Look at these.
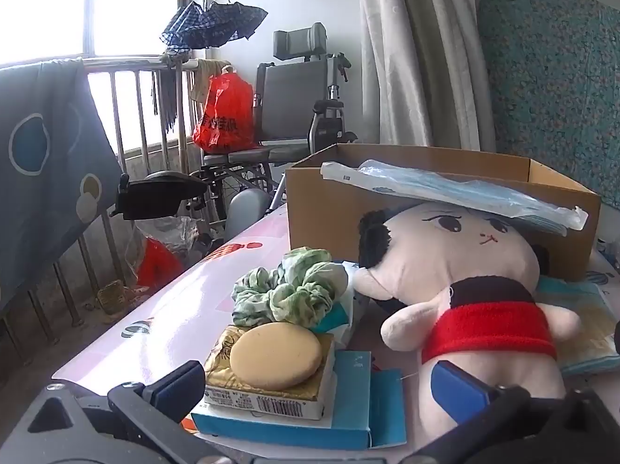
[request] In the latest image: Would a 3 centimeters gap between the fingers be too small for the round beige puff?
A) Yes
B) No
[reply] A
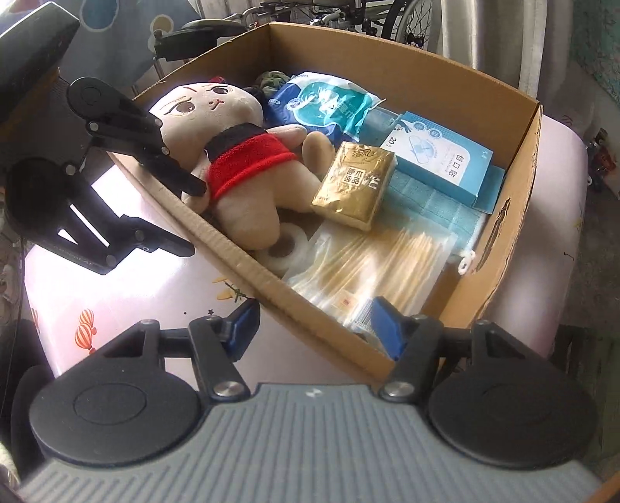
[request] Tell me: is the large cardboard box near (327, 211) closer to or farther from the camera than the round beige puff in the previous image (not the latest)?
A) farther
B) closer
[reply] A
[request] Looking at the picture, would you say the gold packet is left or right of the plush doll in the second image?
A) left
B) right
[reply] B
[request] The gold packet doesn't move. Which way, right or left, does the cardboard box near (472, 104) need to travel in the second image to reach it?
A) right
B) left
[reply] B
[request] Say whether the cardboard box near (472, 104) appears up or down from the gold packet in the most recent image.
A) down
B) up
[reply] B
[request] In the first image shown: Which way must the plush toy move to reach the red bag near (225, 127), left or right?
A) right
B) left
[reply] B
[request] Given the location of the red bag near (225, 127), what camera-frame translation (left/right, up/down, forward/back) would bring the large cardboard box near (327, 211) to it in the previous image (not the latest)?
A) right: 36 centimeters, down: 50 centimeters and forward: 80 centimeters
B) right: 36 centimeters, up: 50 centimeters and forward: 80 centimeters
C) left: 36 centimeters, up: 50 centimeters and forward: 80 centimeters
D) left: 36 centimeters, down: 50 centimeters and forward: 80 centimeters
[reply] C
